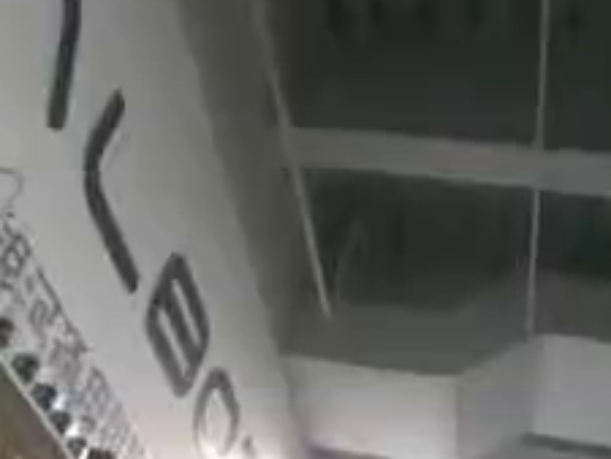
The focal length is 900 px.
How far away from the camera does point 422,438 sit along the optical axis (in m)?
5.292

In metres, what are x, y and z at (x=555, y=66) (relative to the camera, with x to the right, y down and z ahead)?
(1.160, -0.751, 4.320)

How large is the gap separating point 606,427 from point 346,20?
2767mm

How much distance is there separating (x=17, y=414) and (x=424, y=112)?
8.733ft

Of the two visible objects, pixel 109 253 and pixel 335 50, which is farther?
pixel 335 50

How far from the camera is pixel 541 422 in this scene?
213.55 inches

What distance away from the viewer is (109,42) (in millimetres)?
2885

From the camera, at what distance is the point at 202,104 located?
363.8cm

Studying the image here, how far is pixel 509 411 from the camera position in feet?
17.255

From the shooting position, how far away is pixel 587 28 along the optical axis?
4377mm

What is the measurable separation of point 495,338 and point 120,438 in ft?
7.679

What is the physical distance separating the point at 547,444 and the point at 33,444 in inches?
170.45

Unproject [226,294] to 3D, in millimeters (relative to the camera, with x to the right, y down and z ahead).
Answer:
(-369, 306, 4150)

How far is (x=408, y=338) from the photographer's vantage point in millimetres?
4970

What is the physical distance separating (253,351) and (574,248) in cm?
180.5

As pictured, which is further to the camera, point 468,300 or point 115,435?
point 468,300

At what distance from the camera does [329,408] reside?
210.36 inches

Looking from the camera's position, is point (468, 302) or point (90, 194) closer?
point (90, 194)

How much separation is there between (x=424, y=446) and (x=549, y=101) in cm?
224.5

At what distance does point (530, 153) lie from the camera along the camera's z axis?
3.985 m

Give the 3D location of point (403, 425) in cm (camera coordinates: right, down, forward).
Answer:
(56.9, 115.2, 525.0)
